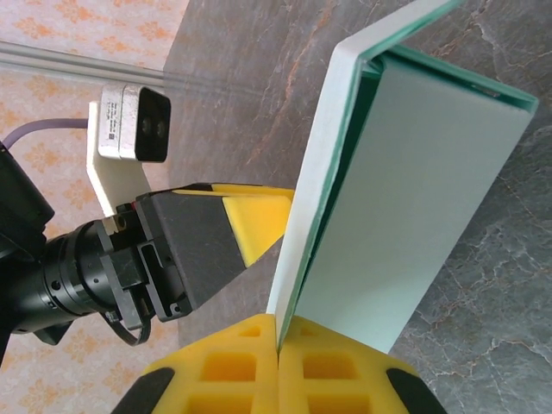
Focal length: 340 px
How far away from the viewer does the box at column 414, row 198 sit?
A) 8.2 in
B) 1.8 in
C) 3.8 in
C
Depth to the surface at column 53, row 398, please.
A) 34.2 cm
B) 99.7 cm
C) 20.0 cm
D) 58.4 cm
D
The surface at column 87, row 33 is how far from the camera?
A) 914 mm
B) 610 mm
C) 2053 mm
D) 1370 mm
B
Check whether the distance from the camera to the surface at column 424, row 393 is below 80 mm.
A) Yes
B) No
A
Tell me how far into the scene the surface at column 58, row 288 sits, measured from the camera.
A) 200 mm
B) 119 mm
A
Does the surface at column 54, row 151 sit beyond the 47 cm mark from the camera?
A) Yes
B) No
A
